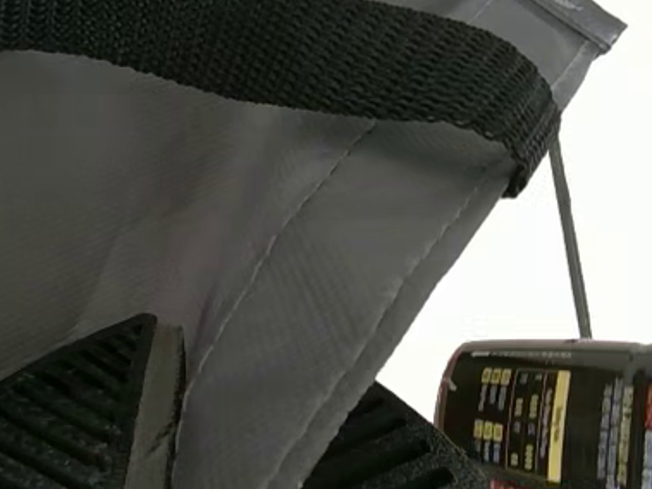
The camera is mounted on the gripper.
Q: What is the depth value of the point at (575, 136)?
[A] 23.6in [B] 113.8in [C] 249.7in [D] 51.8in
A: [A]
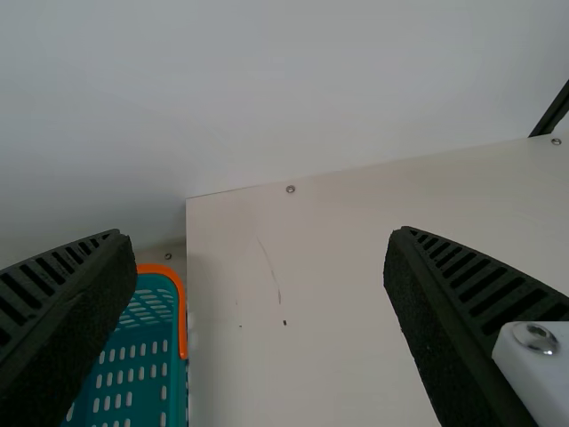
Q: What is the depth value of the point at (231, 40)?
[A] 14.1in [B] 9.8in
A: [A]
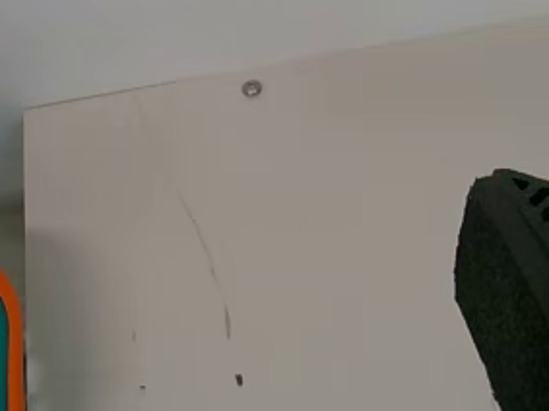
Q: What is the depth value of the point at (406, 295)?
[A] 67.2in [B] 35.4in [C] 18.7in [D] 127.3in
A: [C]
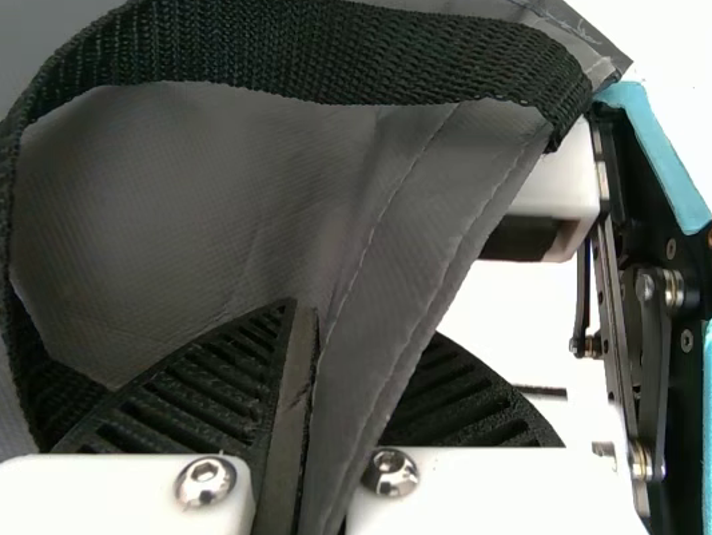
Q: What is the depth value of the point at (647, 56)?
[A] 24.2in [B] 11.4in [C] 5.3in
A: [A]
